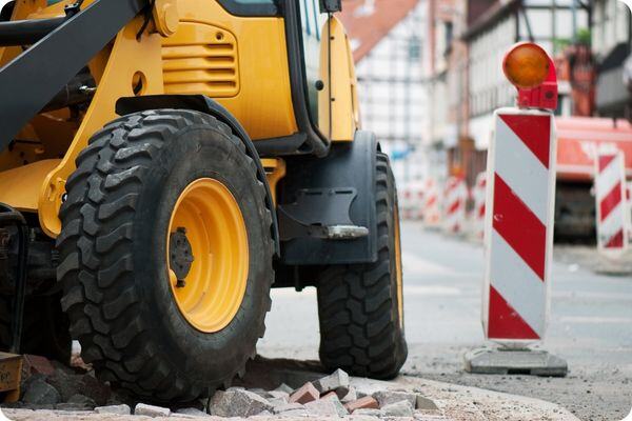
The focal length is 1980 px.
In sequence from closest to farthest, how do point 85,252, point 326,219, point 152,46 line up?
point 85,252 < point 152,46 < point 326,219

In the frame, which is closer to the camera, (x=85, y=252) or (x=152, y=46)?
(x=85, y=252)

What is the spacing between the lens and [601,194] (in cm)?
2625

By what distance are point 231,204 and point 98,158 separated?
2.95ft

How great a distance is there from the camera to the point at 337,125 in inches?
408

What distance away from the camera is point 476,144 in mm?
72738

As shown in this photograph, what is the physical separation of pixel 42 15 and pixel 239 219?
1591mm

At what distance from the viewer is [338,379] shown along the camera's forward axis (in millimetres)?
8470

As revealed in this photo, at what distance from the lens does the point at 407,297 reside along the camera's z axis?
1871 centimetres

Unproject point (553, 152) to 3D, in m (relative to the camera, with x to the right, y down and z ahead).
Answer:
(1.31, -0.32, 10.92)

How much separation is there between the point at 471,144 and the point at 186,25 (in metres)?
57.2

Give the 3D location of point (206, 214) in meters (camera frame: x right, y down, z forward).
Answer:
(-0.42, 0.01, 7.69)

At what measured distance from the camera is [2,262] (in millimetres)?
6960

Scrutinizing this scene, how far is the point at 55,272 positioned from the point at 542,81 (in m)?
4.19

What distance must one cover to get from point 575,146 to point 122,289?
2790 cm

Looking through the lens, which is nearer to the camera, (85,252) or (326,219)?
(85,252)

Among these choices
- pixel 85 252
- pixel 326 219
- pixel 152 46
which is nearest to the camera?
pixel 85 252

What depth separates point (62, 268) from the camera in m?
6.67

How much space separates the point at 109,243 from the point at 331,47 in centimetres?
442

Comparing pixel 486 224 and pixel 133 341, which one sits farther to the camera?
pixel 486 224

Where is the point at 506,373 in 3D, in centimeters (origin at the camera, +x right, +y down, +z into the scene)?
(103, 88, 1073)

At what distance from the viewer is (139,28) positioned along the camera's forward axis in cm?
795

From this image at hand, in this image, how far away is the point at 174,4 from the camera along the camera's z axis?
8109mm
